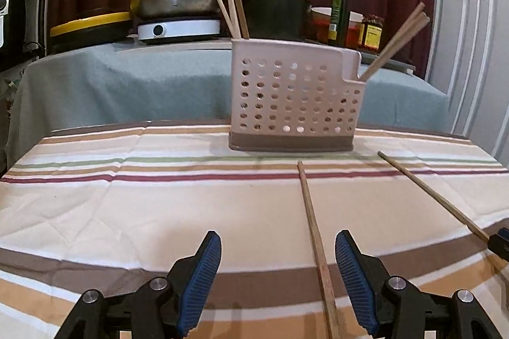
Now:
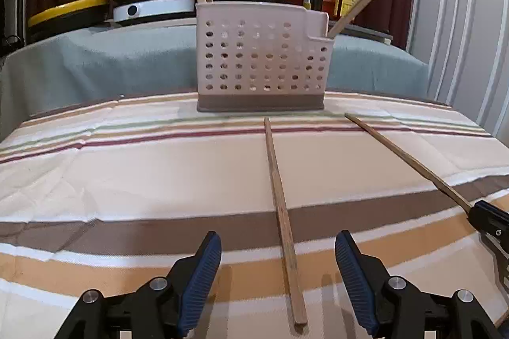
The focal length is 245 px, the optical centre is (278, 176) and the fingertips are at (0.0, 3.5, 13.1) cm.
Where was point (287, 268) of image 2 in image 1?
[329, 323]
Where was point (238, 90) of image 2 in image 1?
[271, 131]
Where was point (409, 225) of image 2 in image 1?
[431, 276]
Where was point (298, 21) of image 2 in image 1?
[334, 64]
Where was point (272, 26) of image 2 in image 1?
[309, 68]
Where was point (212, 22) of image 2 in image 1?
[248, 60]
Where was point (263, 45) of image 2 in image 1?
[299, 86]
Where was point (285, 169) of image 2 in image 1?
[322, 222]
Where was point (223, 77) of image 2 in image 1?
[258, 116]
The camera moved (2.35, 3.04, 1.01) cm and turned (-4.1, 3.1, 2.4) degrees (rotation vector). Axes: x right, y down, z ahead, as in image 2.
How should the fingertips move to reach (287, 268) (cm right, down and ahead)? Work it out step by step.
In image 1: (329, 323)
Lens distortion: too large to triangulate
Depth by eye: about 13.0 cm
Right of the camera: about 0.5 cm
Down from the camera: about 5.2 cm
From the fingertips = (right, down, depth) - fingertips = (0.5, 5.2, 13.0) - (0.0, 3.5, 13.1) = (0.5, 1.7, -0.1) cm
Would closing now pinch that exact spot? maybe
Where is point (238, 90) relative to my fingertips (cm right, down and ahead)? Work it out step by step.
In image 1: (271, 131)
Lens distortion: too large to triangulate
Depth by eye: about 30.2 cm
Right of the camera: about -5.3 cm
Down from the camera: about -11.1 cm
From the fingertips = (right, down, depth) - fingertips = (-5.3, -11.1, 30.2) - (0.0, 3.5, 13.1) = (-5.3, -14.6, 17.1) cm
Would closing now pinch that exact spot? no
